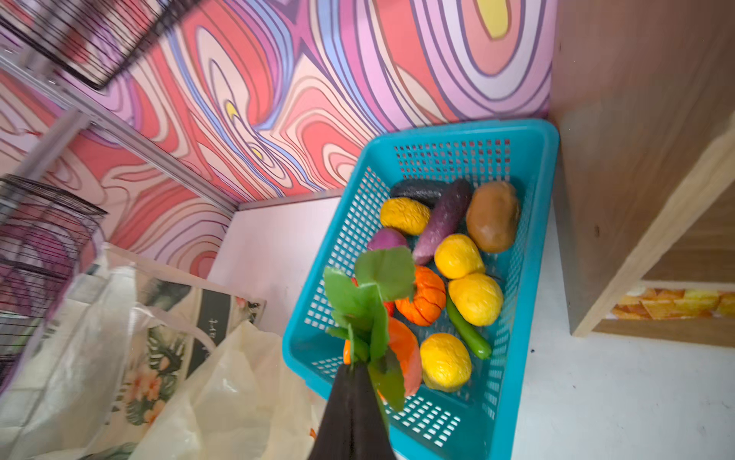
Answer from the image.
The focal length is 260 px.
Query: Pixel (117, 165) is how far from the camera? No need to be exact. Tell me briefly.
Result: Around 60 centimeters.
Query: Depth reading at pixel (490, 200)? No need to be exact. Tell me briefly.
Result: I'd say 33 centimeters.
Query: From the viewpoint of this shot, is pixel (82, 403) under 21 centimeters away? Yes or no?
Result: no
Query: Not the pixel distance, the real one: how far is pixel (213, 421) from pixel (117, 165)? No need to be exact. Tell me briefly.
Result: About 61 centimeters.
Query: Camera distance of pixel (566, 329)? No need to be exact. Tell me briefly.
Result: The camera is 29 centimeters from pixel (566, 329).
